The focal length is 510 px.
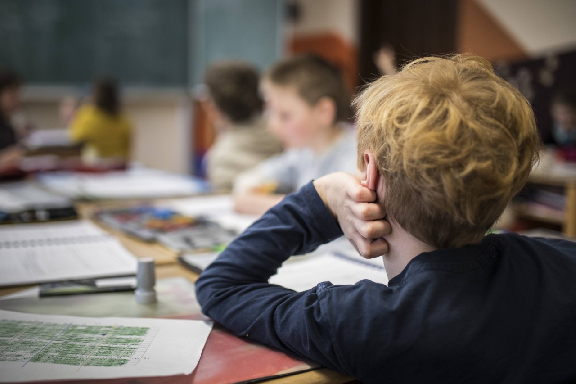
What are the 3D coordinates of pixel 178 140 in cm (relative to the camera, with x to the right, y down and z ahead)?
(-116, -55, 546)

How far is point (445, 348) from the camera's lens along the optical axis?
1.74 feet

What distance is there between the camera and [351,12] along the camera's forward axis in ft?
15.7

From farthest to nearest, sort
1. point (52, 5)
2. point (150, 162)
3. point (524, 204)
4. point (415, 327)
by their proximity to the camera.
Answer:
point (150, 162) > point (52, 5) > point (524, 204) > point (415, 327)

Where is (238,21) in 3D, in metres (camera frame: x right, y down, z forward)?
(-0.50, -1.74, 5.24)

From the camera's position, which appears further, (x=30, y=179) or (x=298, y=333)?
(x=30, y=179)

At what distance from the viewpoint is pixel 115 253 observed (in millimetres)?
1095

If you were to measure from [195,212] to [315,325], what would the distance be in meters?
1.01

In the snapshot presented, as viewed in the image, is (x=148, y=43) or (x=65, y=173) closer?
(x=65, y=173)

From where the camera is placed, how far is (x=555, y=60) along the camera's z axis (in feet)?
11.8

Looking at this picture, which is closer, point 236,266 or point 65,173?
point 236,266

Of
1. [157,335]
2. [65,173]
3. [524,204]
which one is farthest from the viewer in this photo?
[524,204]

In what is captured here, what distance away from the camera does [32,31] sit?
4316mm

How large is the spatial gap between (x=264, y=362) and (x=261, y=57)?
16.5 ft

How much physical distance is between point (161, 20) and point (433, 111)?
479 cm

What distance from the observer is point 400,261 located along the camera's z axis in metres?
0.63

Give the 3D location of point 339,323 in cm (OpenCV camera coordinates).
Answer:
(6, 14, 56)

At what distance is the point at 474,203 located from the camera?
0.54 m

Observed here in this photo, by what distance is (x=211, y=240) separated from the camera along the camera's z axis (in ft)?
3.88

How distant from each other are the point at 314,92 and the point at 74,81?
11.7 feet

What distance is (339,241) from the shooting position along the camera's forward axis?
1192 mm

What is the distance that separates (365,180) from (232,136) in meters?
1.80

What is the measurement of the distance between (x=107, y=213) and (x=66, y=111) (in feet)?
11.0
